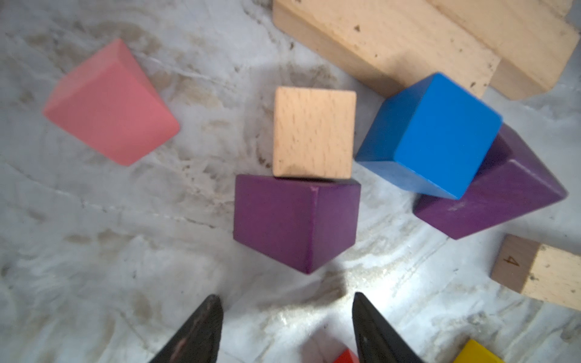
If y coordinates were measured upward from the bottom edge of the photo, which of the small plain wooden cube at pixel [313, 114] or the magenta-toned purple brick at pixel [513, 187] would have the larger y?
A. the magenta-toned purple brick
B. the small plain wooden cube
B
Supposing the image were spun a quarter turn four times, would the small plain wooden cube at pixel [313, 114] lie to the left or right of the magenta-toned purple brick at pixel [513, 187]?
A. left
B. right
A
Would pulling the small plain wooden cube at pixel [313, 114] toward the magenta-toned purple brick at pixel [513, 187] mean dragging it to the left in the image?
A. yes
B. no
B
